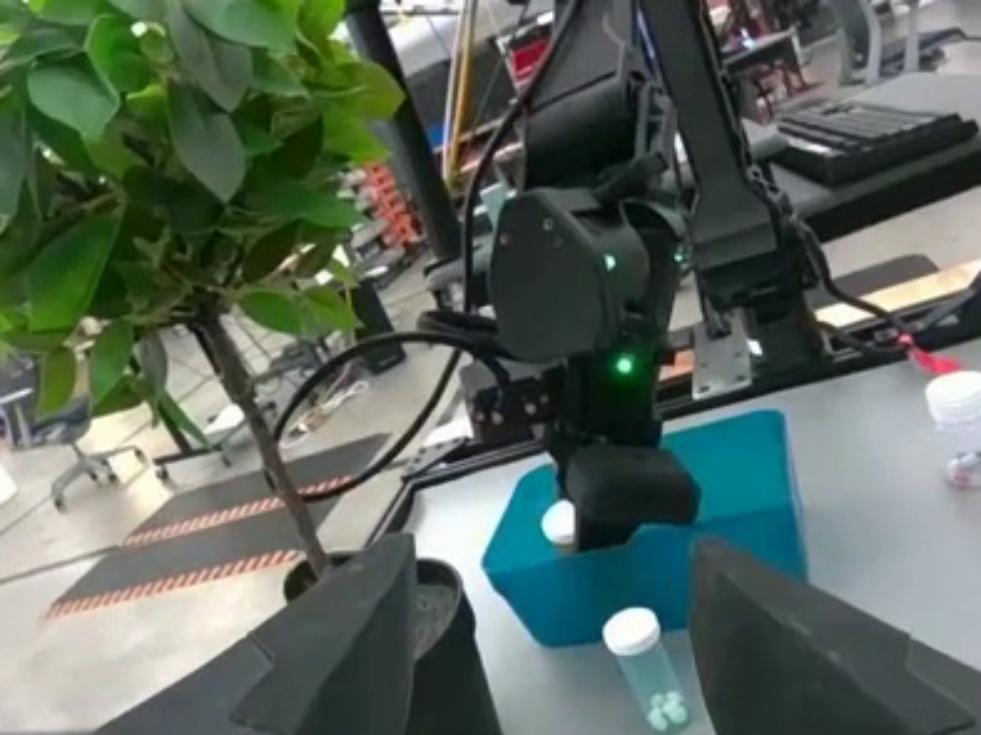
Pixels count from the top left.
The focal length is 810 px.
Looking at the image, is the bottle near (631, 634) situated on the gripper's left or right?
right

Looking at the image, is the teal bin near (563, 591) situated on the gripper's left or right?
right

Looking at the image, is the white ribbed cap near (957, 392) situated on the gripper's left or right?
right

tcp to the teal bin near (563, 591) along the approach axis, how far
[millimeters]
312 mm

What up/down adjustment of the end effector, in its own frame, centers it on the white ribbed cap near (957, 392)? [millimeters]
down by 79 mm

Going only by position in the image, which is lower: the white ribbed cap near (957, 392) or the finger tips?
the finger tips

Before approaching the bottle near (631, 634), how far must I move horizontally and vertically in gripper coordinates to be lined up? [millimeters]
right by 60 mm, down by 165 mm

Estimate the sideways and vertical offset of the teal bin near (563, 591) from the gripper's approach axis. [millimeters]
right by 37 mm, down by 194 mm

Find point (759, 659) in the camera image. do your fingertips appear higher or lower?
higher

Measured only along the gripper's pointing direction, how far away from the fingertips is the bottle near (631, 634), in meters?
0.228 m

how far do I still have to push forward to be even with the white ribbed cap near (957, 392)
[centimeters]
33.5 cm

